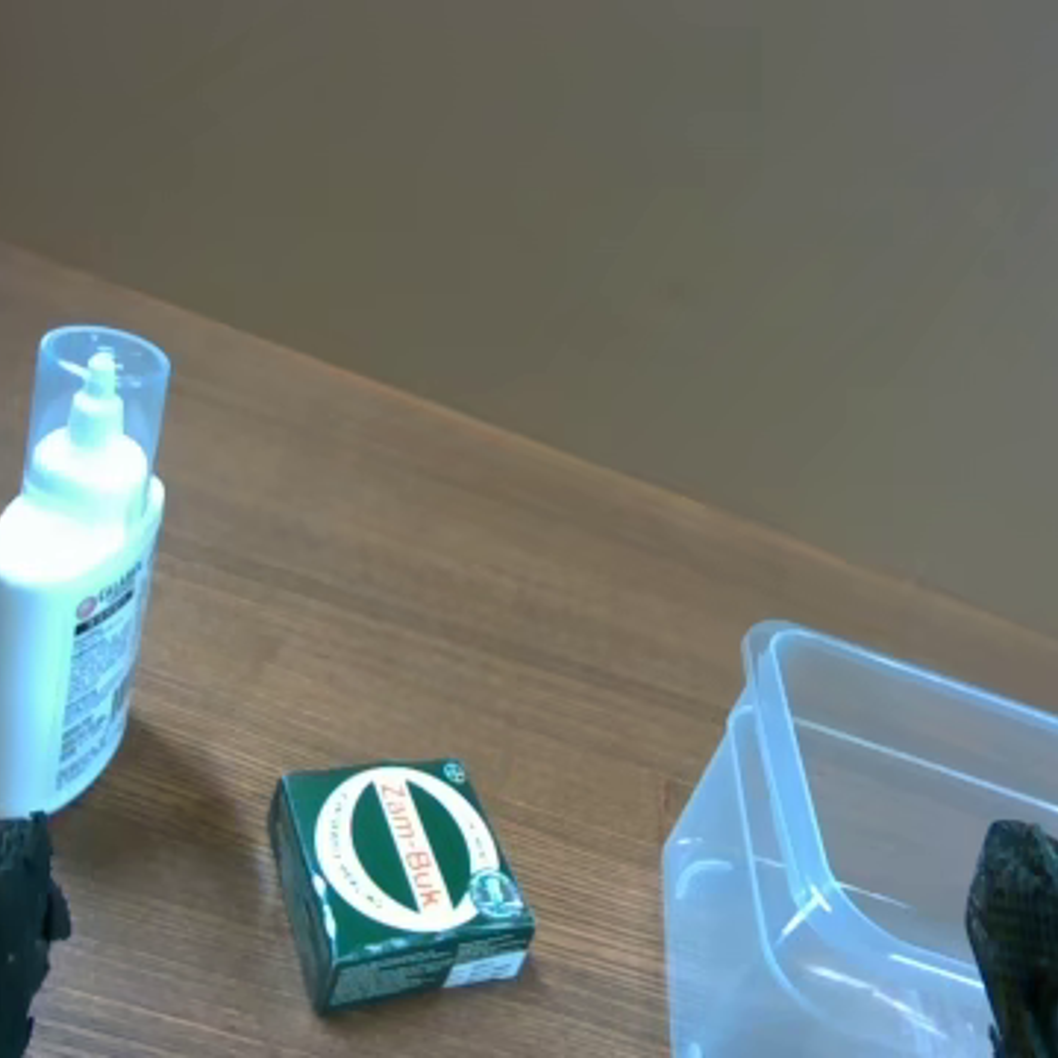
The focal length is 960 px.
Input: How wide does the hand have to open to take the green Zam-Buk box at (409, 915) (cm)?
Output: The green Zam-Buk box at (409, 915): about 6.3 centimetres.
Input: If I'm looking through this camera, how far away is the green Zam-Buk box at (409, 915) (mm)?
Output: Estimated at 259 millimetres.
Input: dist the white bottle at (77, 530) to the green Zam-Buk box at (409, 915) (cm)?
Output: I get 13.3 centimetres.
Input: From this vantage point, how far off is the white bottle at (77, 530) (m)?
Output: About 0.230 metres from the camera.
